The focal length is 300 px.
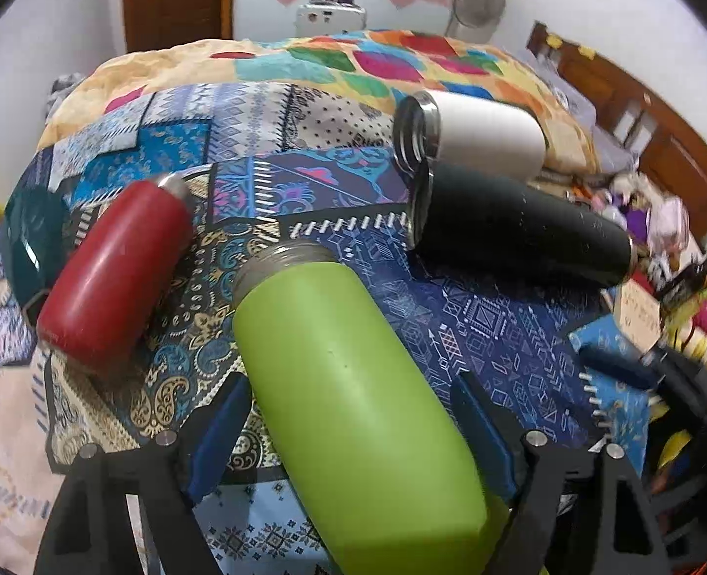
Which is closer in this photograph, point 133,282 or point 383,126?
point 133,282

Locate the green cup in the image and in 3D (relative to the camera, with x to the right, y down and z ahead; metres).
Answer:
(352, 388), at (0.000, 0.031, 0.091)

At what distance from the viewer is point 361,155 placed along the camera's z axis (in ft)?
0.894

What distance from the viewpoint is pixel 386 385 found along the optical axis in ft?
0.304

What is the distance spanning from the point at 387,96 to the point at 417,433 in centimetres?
57.4

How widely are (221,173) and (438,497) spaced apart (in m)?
0.271

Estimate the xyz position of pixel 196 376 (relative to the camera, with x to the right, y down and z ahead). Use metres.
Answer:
(-0.081, 0.045, 0.136)

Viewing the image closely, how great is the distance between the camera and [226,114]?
0.356m

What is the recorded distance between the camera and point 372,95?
47.1 cm

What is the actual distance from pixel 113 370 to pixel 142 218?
8.0cm

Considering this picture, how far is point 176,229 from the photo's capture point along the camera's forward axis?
149mm

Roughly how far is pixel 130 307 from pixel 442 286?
18.0 cm

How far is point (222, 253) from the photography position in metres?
0.183

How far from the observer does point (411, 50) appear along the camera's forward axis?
696 mm

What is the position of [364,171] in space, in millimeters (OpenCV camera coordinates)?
(10, -103, 256)

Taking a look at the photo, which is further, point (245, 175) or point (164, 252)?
point (245, 175)

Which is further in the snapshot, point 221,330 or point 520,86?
point 520,86

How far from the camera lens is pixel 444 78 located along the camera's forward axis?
24.04 inches
